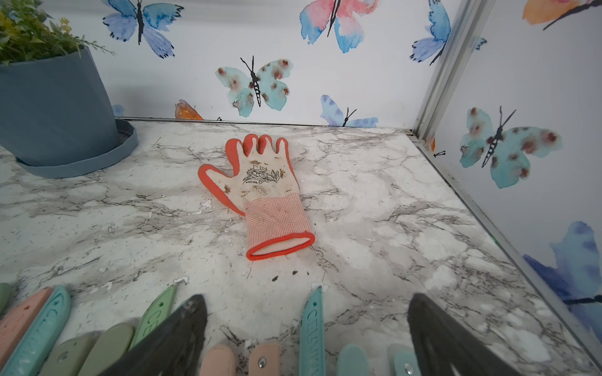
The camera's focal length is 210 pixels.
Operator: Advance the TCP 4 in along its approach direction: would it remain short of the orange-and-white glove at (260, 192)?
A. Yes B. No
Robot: A
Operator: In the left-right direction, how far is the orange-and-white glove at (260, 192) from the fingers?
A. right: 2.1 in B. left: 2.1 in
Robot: B
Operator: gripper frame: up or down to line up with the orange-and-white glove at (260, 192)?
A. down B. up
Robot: A
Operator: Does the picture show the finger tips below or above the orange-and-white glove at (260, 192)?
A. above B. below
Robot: B
